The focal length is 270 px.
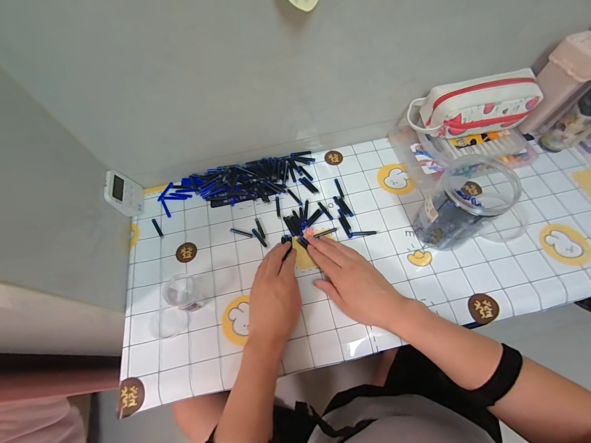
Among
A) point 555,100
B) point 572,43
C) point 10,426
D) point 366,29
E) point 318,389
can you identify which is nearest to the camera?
point 366,29

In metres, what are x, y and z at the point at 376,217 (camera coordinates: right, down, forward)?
(0.161, -0.007, 0.533)

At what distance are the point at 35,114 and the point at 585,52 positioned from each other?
883mm

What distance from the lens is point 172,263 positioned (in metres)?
0.506

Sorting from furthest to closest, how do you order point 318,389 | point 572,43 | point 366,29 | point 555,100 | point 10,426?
1. point 318,389
2. point 10,426
3. point 555,100
4. point 572,43
5. point 366,29

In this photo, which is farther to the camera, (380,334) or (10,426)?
(10,426)

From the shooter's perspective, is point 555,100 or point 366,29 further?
point 555,100

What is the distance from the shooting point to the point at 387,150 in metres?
0.611

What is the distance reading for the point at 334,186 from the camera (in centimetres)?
56.8

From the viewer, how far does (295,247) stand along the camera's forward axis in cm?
50.6

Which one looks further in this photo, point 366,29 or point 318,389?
point 318,389

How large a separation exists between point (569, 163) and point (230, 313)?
29.81 inches

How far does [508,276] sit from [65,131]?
2.583 ft

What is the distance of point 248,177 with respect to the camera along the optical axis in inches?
22.86

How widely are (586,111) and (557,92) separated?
0.199ft

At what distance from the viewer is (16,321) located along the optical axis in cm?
51.8

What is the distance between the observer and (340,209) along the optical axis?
21.23 inches

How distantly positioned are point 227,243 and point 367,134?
0.408 meters

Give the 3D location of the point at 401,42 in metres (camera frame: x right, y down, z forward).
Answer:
(0.173, -0.294, 0.439)

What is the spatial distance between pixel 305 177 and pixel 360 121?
0.165 meters

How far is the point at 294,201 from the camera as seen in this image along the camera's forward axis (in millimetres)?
556

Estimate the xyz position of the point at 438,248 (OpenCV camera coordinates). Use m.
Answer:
(0.265, 0.050, 0.496)

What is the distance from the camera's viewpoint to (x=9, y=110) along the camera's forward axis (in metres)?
0.353
